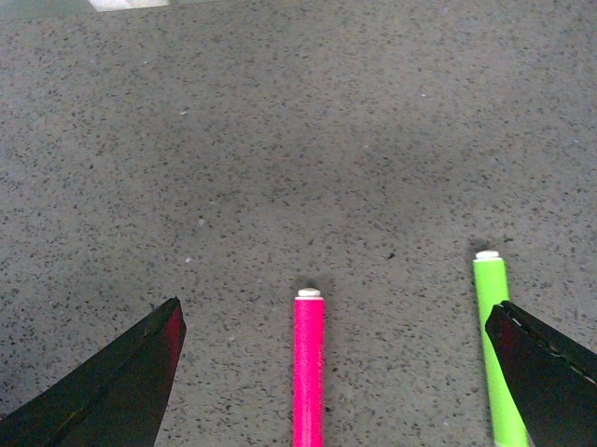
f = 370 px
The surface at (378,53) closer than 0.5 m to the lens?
yes
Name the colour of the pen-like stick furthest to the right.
Bright green
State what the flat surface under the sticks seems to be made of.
Stone or concrete
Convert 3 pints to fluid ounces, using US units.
48 fluid ounces
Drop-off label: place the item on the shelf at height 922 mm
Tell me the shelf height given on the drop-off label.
The shelf height is 922 mm.
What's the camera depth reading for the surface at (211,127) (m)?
0.237 m from the camera.
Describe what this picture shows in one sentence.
Two thin, brightly coloured pen-like sticks with pale ends lie on a speckled surface, with dark gripper fingers reaching in from the sides.
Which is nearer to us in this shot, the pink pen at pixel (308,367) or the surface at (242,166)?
The pink pen at pixel (308,367) is closest.
